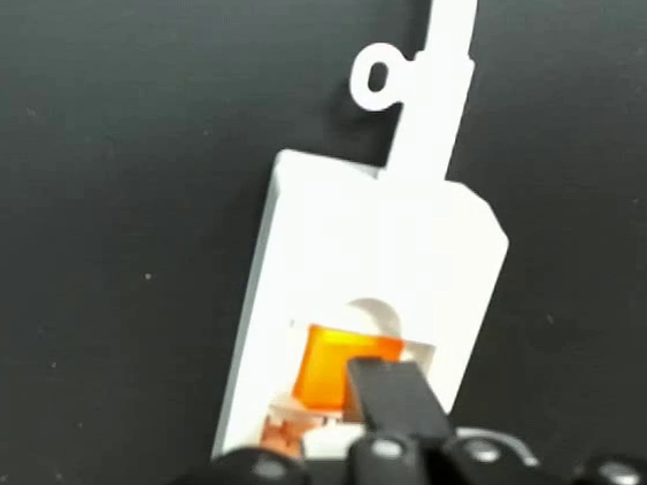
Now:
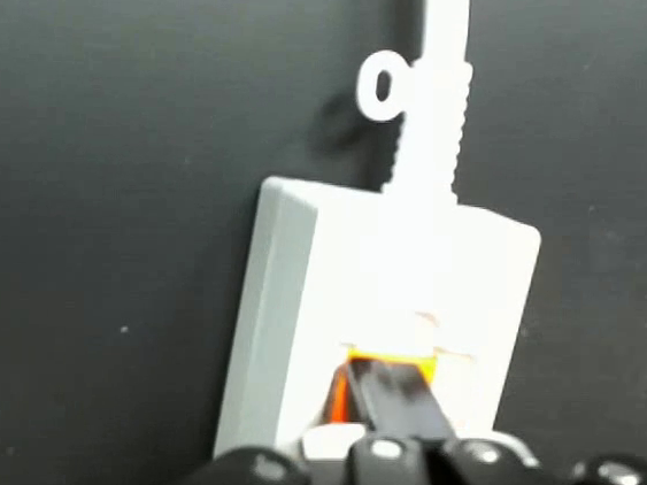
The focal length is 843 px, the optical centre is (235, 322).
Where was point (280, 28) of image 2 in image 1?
[300, 10]
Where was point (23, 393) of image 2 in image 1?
[63, 317]
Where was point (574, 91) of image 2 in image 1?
[624, 78]
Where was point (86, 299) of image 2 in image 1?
[116, 245]
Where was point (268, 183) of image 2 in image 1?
[281, 155]
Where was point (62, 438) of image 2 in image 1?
[95, 358]
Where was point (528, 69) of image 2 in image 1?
[569, 54]
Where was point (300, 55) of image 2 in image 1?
[319, 36]
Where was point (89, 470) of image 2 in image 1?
[117, 387]
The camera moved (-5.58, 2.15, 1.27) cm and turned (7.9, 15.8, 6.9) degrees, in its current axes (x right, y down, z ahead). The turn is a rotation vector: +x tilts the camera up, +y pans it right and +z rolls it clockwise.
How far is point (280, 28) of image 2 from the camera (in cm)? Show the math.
Match in image 1: (300, 10)
Lens distortion: small
With the camera's turn undone = (300, 10) rotated by (-7.9, -15.8, -6.9) degrees = (37, 140)
Parallax in x = 37 - 280 = -243 px
Pixels from centre = 37 - 235 = -198 px
Depth = (focal length · move right - pixels from centre · move ahead) / parallax = (843 · (-5.58) - (-198) · 1.27) / (-243) = (-4703.94 - (-251.46)) / (-243) = -4452.48 / (-243) = 18.3 cm
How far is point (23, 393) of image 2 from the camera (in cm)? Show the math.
Match in image 1: (63, 317)
Lens distortion: small
With the camera's turn undone = (63, 317) rotated by (-7.9, -15.8, -6.9) degrees = (-196, 478)
Parallax in x = -196 - 23 = -219 px
Pixels from centre = -196 - 235 = -431 px
Depth = (focal length · move right - pixels from centre · move ahead) / parallax = (843 · (-5.58) - (-431) · 1.27) / (-219) = (-4703.94 - (-547.37)) / (-219) = -4156.57 / (-219) = 19.0 cm
